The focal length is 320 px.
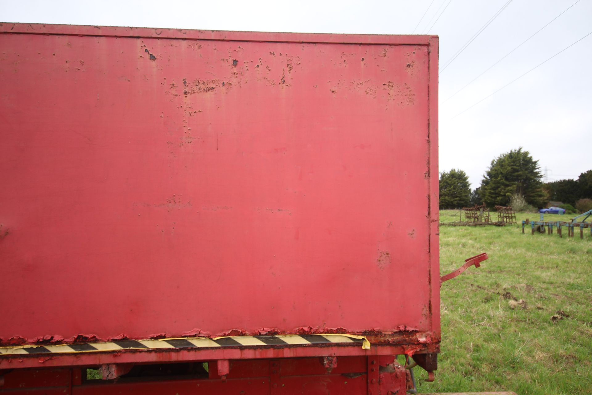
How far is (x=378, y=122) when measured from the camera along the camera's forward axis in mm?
2092

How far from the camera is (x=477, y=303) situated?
6.42 metres

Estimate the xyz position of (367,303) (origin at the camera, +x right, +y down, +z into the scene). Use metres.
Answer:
(0.47, 0.69, 2.05)

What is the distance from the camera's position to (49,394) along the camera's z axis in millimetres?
2096

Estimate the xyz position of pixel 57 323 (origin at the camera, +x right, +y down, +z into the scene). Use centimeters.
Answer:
(-146, 77, 194)

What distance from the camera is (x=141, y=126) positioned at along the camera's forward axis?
2012mm

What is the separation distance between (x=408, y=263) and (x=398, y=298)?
234 mm

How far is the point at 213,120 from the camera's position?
6.68 feet

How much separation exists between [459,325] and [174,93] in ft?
18.6

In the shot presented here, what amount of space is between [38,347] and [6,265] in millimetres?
533

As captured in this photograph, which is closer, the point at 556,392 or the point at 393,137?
the point at 393,137

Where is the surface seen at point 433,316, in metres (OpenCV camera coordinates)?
(0.91, 0.78, 2.09)

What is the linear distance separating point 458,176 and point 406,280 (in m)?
46.5

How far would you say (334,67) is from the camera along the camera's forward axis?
208 centimetres

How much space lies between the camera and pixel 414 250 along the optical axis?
2.08m

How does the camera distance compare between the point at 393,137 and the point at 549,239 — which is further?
the point at 549,239

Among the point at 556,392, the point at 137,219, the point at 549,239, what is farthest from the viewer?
the point at 549,239

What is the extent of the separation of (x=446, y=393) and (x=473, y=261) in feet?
4.79

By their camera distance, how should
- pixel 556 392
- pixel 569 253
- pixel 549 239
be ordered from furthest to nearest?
pixel 549 239
pixel 569 253
pixel 556 392

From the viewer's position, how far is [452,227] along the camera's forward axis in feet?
65.6

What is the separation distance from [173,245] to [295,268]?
783 mm

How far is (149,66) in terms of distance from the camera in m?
2.02
